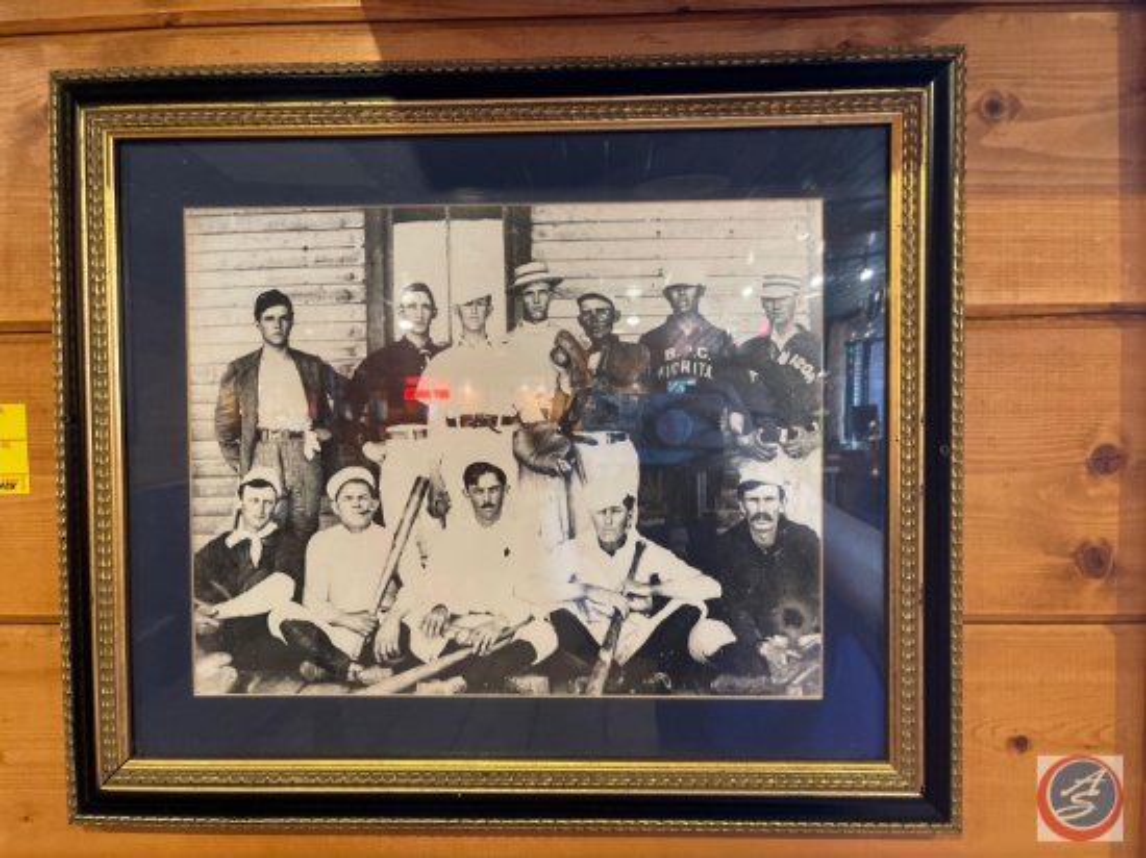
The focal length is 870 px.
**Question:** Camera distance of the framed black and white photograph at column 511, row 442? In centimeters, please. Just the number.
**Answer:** 65.0

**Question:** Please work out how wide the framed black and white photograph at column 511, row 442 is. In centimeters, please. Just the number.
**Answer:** 67.0

